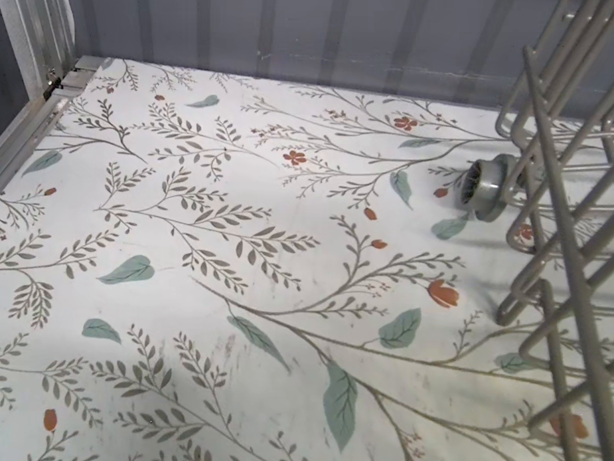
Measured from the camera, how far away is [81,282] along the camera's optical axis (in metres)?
0.230

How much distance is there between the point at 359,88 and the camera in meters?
0.436

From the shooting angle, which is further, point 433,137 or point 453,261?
point 433,137

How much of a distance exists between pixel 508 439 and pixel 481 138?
211 millimetres

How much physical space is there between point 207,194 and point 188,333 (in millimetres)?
100

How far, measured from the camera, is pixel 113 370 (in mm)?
202

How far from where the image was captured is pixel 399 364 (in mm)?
237

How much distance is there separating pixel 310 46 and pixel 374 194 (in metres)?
0.166

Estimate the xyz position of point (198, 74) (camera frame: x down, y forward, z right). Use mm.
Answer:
(-126, 383, -95)

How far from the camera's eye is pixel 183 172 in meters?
0.302

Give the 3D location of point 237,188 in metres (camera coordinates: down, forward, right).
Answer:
(-0.026, 0.300, -0.048)

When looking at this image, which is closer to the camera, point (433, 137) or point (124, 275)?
point (124, 275)

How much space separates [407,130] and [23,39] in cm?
34.5

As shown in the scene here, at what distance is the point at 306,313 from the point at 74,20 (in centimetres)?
36.1

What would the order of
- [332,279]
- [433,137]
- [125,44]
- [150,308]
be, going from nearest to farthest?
1. [150,308]
2. [332,279]
3. [433,137]
4. [125,44]

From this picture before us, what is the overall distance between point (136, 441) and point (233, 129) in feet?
0.739

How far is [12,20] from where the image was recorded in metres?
0.360

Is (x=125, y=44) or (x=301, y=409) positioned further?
(x=125, y=44)

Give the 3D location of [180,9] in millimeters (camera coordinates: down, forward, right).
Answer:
(-184, 396, -114)

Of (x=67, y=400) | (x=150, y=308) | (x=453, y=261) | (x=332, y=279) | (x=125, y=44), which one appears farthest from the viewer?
(x=125, y=44)

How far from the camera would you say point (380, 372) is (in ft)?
0.760

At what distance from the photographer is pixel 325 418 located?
21.0 cm

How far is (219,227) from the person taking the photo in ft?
0.902
